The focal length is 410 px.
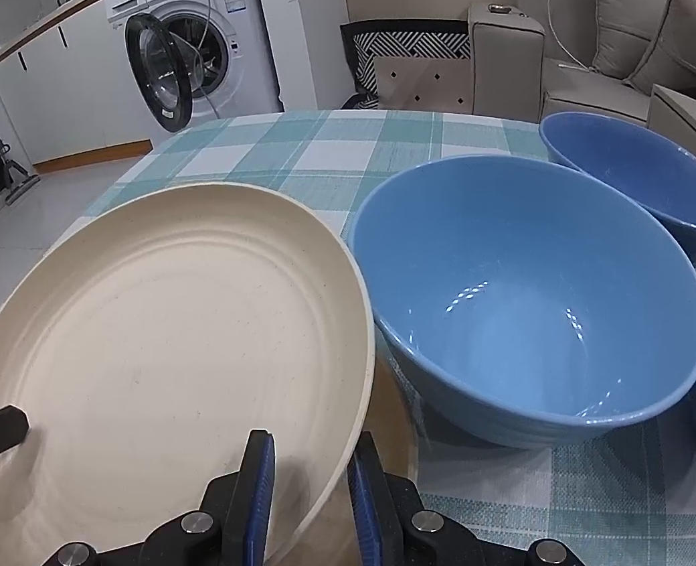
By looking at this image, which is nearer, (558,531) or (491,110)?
(558,531)

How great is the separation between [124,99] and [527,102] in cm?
162.3

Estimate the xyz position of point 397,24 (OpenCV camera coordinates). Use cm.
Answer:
(23.2, -111.0, 149.4)

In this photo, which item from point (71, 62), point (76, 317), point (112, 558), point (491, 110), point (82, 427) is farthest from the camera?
point (71, 62)

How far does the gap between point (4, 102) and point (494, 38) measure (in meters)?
2.531

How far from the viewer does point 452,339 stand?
0.215 m

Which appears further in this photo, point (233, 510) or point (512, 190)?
point (512, 190)

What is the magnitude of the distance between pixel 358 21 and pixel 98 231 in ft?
5.865

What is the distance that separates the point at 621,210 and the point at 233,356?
0.697 feet

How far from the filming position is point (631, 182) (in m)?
0.292

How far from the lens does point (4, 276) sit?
4.015ft

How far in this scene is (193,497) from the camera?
0.117 m

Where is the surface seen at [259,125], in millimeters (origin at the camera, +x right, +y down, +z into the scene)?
(-117, -224, 538)

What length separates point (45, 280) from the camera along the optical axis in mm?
175

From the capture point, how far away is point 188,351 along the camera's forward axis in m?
0.158

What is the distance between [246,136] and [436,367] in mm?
480

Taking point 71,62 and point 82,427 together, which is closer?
point 82,427

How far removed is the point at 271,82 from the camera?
51.84 inches

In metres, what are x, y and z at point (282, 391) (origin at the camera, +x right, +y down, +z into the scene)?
(-0.023, 0.038, 0.139)

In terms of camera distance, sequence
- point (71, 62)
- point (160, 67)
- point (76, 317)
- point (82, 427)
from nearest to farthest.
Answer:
point (82, 427) → point (76, 317) → point (160, 67) → point (71, 62)

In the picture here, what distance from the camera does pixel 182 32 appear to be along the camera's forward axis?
3.837 feet

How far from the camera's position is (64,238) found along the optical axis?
1.281 ft

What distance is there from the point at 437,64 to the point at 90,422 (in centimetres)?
183.8
